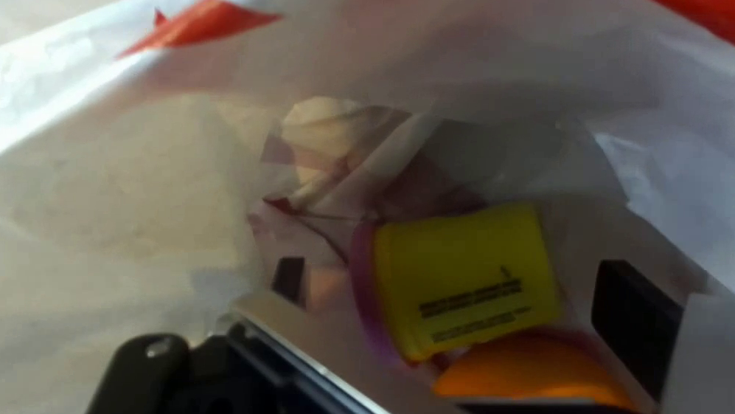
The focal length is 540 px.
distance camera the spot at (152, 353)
The spot at (152, 353) sits about 9.9 centimetres away.
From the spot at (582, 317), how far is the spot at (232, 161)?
Just about 11.4 centimetres.
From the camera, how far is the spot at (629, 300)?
It's roughly 14.7 centimetres from the lens.
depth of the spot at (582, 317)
It's 16.7 centimetres away.
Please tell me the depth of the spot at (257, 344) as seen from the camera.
Its depth is about 10.7 centimetres.
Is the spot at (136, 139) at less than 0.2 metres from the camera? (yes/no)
yes
